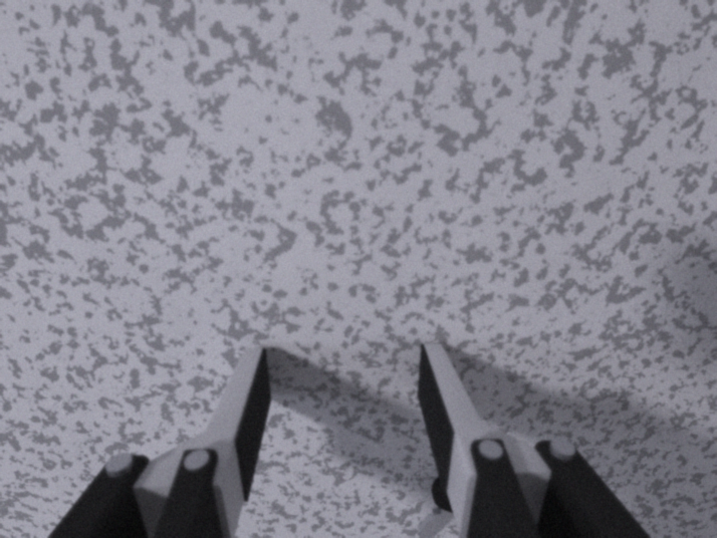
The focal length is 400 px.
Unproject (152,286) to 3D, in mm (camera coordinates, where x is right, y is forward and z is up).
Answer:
(-59, 114, -5)

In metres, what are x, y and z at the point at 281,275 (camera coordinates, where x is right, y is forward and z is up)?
(-0.022, 0.113, -0.002)

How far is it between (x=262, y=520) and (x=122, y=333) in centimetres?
9.4

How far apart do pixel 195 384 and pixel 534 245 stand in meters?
0.11

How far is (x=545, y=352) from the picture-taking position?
4.97 inches

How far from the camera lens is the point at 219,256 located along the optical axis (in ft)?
0.36

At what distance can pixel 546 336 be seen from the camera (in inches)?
4.87

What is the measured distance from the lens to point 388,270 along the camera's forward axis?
11.3 centimetres

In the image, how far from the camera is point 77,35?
0.289 ft

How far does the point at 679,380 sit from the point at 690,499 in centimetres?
6.5

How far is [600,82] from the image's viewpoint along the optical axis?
0.309 ft

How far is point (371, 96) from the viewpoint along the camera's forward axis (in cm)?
9.4

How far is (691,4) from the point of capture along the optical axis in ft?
0.29

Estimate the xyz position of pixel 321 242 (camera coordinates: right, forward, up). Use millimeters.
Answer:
(-10, 109, 7)

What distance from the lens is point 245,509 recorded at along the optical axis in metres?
0.15
